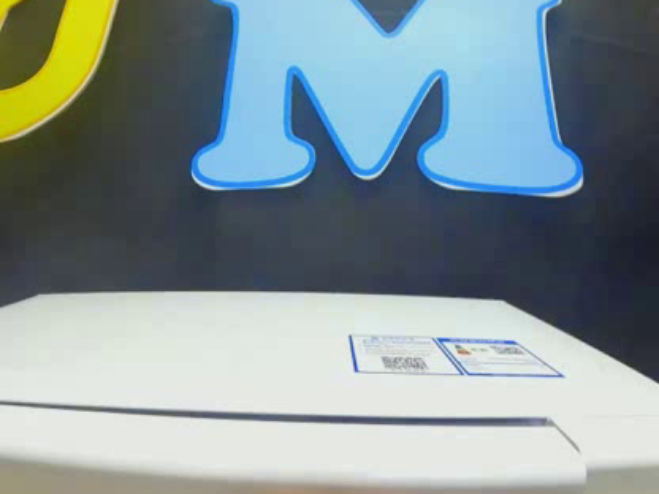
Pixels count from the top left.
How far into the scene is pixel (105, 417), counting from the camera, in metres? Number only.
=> 0.13
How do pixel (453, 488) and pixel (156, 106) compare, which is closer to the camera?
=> pixel (453, 488)
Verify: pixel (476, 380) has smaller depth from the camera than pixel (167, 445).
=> No
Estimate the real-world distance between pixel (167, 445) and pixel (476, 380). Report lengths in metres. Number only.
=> 0.11
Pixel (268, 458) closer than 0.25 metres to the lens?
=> Yes
